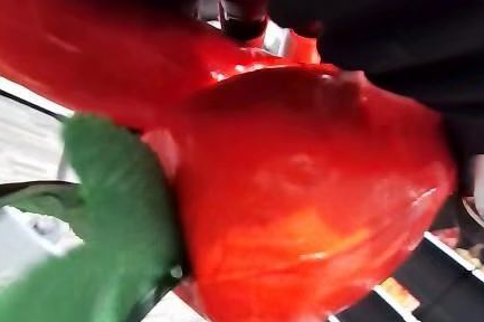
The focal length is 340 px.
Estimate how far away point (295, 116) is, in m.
0.07
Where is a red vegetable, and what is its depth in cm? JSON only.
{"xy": [313, 178], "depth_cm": 6.8}
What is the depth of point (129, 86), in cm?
8.7
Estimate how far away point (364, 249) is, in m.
0.07
